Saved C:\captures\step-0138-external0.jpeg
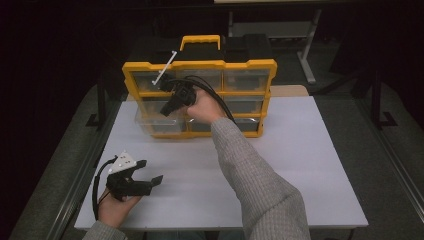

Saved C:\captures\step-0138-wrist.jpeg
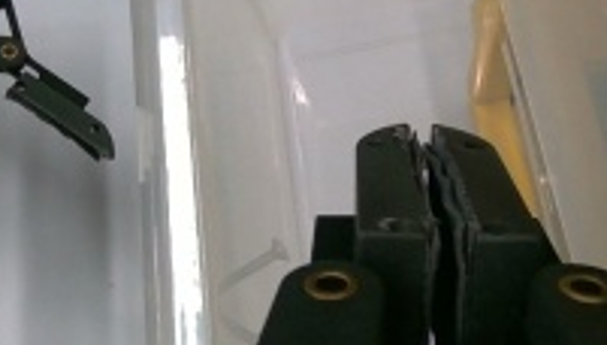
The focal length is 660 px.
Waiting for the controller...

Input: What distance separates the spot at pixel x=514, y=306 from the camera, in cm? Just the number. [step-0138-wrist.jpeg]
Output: 7.6
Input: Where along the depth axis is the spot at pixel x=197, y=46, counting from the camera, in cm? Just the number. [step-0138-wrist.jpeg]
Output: 11.2
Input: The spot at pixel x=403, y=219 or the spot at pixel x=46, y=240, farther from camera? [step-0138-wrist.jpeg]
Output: spot at pixel x=46, y=240
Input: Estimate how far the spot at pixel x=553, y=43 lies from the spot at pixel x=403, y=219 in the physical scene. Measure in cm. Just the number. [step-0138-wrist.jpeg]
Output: 8.4
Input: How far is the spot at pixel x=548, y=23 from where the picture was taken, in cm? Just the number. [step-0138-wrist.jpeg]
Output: 14.3
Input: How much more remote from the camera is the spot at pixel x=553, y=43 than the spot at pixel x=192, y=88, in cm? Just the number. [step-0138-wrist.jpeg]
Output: 3.4
